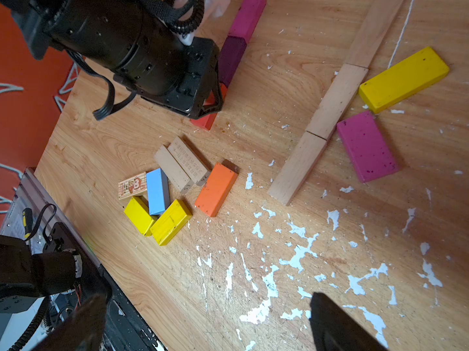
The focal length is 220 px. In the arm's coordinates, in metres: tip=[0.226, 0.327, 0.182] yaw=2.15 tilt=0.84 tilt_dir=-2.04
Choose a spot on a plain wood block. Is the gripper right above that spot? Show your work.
Plain wood block: pixel (296, 169)
Where the gripper would land: (283, 266)
Gap right in the image: about 0.023 m
Gap up in the image: about 0.095 m
Image right, in the arm's axes = (cos(yaw), sin(yaw)) = (cos(2.15), sin(2.15)) = (-0.547, 0.837)
Image up, in the arm's axes = (-sin(yaw), cos(yaw)) = (-0.837, -0.547)
Move = gap right * image right + gap up * image up = 0.023 * (-0.547, 0.837) + 0.095 * (-0.837, -0.547) = (-0.092, -0.033) m
Target = tip + move = (0.226, 0.327) + (-0.092, -0.033) = (0.134, 0.294) m
Distance to move = sqrt((-0.092)^2 + (-0.033)^2) = 0.098 m
Lined up (within 0.02 m)? 0.098 >= 0.02, so no
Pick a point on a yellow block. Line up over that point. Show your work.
Yellow block: pixel (421, 69)
Where the gripper would land: (283, 266)
Gap right in the image: about 0.136 m
Gap up in the image: about 0.169 m
Image right, in the arm's axes = (cos(yaw), sin(yaw)) = (cos(2.15), sin(2.15)) = (-0.547, 0.837)
Image up, in the arm's axes = (-sin(yaw), cos(yaw)) = (-0.837, -0.547)
Move = gap right * image right + gap up * image up = 0.136 * (-0.547, 0.837) + 0.169 * (-0.837, -0.547) = (-0.216, 0.021) m
Target = tip + move = (0.226, 0.327) + (-0.216, 0.021) = (0.010, 0.348) m
Distance to move = sqrt((-0.216)^2 + 0.021^2) = 0.217 m
Lined up to begin with (within 0.02 m)? 0.217 >= 0.02, so no
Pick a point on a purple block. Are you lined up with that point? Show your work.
Purple block: pixel (372, 157)
Where the gripper would land: (283, 266)
Gap right in the image: about 0.089 m
Gap up in the image: about 0.097 m
Image right, in the arm's axes = (cos(yaw), sin(yaw)) = (cos(2.15), sin(2.15)) = (-0.547, 0.837)
Image up, in the arm's axes = (-sin(yaw), cos(yaw)) = (-0.837, -0.547)
Move = gap right * image right + gap up * image up = 0.089 * (-0.547, 0.837) + 0.097 * (-0.837, -0.547) = (-0.130, 0.021) m
Target = tip + move = (0.226, 0.327) + (-0.130, 0.021) = (0.096, 0.348) m
Distance to move = sqrt((-0.130)^2 + 0.021^2) = 0.132 m
Lined up (within 0.02 m)? 0.132 >= 0.02, so no
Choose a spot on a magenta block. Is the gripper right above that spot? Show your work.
Magenta block: pixel (250, 18)
Where the gripper would land: (283, 266)
Gap right in the image: about -0.019 m
Gap up in the image: about 0.298 m
Image right, in the arm's axes = (cos(yaw), sin(yaw)) = (cos(2.15), sin(2.15)) = (-0.547, 0.837)
Image up, in the arm's axes = (-sin(yaw), cos(yaw)) = (-0.837, -0.547)
Move = gap right * image right + gap up * image up = -0.019 * (-0.547, 0.837) + 0.298 * (-0.837, -0.547) = (-0.239, -0.179) m
Target = tip + move = (0.226, 0.327) + (-0.239, -0.179) = (-0.013, 0.148) m
Distance to move = sqrt((-0.239)^2 + (-0.179)^2) = 0.299 m
Lined up (within 0.02 m)? 0.299 >= 0.02, so no
